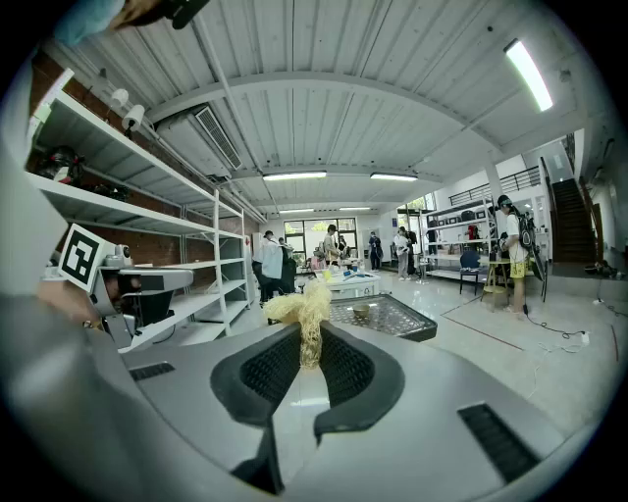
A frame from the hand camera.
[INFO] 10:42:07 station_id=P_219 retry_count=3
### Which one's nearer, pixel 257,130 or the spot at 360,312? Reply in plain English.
It's the spot at 360,312.

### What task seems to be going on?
Gripping a pale yellow, frilly-topped object

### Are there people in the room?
Yes, several people

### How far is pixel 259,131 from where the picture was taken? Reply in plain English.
About 181 centimetres.

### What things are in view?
In view are a black-jawed gripper, a pale yellow frilly object, a dark tray, white shelves, a black-and-white marker, people, tables, a blue chair, ceiling lights and a staircase.

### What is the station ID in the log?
The station ID is P_219.

